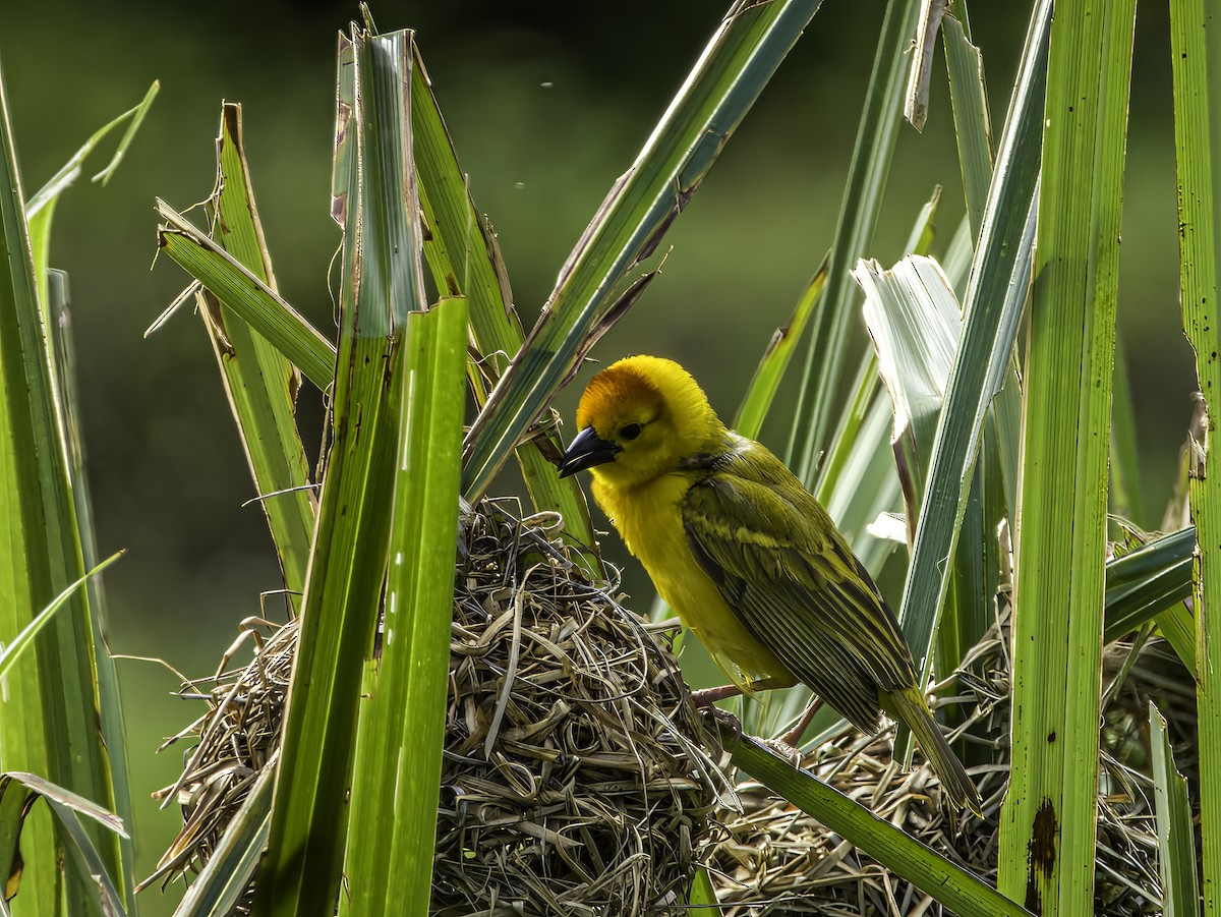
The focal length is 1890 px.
* **front-most of the surface at <1055, 420>, the yellow bird at <747, 555>:** The surface at <1055, 420>.
* **farthest of the surface at <774, 510> and the surface at <396, 157>:** The surface at <774, 510>.
* **real distance the yellow bird at <747, 555> to the surface at <1055, 420>:** 12 cm.
* **the surface at <396, 157> to the surface at <993, 715> straight line:** 18 cm.
* **the surface at <993, 715> observed depth:** 39 cm.
